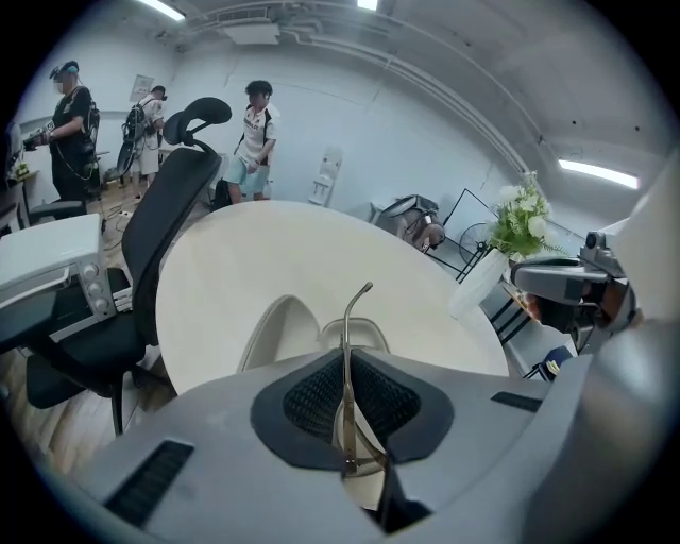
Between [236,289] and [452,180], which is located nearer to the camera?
[236,289]

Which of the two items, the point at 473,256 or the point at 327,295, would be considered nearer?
the point at 327,295

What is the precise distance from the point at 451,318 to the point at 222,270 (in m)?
0.511

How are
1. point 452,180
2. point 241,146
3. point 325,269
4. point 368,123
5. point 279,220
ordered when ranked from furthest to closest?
point 452,180 > point 368,123 > point 241,146 > point 279,220 > point 325,269

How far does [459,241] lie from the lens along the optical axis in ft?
8.029

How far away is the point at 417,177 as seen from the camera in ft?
7.386

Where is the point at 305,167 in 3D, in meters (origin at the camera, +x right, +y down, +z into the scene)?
(-0.558, -1.611, 2.204)

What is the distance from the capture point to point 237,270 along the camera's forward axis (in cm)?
23.1

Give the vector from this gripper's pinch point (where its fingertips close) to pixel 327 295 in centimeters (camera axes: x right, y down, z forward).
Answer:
(-3.1, -1.1, 15.9)

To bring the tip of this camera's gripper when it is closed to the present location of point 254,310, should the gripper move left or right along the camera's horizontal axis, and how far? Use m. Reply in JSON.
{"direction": "left", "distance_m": 0.120}

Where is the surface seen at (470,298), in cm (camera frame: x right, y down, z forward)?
(32.1, 6.8, 33.5)

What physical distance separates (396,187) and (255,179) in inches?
80.76

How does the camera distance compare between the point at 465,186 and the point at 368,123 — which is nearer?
the point at 368,123

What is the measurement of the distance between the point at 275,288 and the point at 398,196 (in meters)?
2.724

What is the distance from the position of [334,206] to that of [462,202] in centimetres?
214.0

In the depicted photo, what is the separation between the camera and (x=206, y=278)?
190mm

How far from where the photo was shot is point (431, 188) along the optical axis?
2.318 m

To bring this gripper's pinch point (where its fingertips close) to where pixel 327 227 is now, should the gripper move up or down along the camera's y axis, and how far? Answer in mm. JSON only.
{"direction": "up", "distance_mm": 208}

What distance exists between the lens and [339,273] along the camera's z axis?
0.344 m

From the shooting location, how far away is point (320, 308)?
0.786ft

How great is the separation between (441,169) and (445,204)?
2.014 feet

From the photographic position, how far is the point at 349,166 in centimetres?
220.5

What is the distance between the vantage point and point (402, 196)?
241.2 cm

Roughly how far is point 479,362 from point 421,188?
2.793 meters

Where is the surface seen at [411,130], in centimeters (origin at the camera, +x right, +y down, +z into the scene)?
(107.9, -217.0, 187.4)

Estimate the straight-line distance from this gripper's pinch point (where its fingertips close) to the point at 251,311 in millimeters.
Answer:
144

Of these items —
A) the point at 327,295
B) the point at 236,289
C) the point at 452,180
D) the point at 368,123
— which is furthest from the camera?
the point at 452,180
